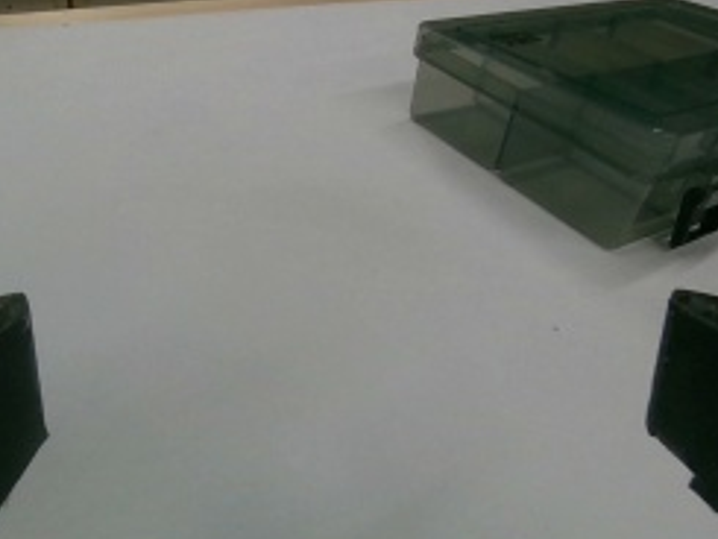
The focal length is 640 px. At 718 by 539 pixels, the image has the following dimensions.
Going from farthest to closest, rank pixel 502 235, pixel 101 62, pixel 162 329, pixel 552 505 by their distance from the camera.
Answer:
pixel 101 62
pixel 502 235
pixel 162 329
pixel 552 505

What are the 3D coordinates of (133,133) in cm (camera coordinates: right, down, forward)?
(-10.2, -6.1, 27.7)

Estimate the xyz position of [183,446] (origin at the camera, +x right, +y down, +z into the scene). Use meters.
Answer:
(-0.045, 0.045, 0.157)

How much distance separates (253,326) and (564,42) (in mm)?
249

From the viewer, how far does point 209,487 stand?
0.150 m

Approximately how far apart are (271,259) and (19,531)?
0.118 m

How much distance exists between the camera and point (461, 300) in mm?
221

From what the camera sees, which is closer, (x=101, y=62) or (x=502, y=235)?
(x=502, y=235)

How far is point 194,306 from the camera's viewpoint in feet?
0.648

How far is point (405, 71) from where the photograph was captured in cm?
37.8

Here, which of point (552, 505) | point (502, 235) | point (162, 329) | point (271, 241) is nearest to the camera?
point (552, 505)

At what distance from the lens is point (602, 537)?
160 millimetres

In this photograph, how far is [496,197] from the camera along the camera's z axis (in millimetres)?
278

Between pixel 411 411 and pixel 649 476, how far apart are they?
6.3 cm

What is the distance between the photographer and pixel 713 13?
385 mm

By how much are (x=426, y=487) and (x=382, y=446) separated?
15 millimetres

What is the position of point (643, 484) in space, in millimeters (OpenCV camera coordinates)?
(73, 56, 174)

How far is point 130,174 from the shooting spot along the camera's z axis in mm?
251

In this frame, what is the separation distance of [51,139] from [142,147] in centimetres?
4.0

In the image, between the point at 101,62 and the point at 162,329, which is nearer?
the point at 162,329

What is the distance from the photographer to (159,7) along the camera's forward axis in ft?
1.589

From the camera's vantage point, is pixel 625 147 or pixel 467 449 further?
pixel 625 147
